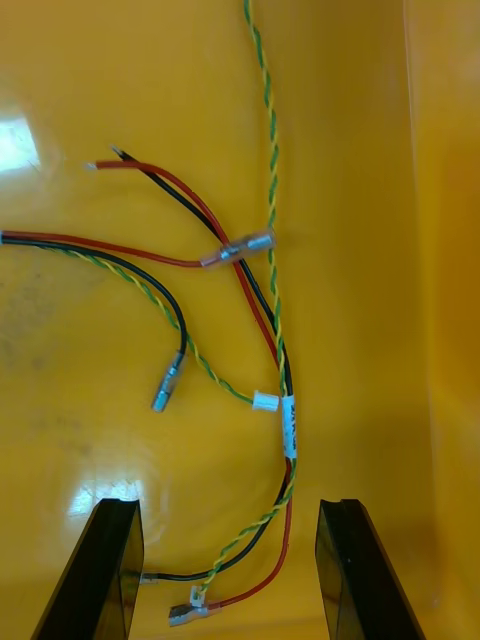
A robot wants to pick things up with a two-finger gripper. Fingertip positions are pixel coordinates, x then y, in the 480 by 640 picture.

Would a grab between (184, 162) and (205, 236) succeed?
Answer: No

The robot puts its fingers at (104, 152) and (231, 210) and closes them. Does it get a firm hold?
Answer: No

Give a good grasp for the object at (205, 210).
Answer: [[154, 227], [231, 163]]

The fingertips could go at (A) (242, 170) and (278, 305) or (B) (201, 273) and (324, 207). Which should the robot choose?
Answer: A

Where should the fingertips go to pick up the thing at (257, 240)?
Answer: [[229, 207], [253, 284]]

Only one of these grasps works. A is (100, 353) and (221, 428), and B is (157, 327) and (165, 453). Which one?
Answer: A

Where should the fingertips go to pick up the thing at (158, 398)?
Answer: [[98, 355], [233, 417]]

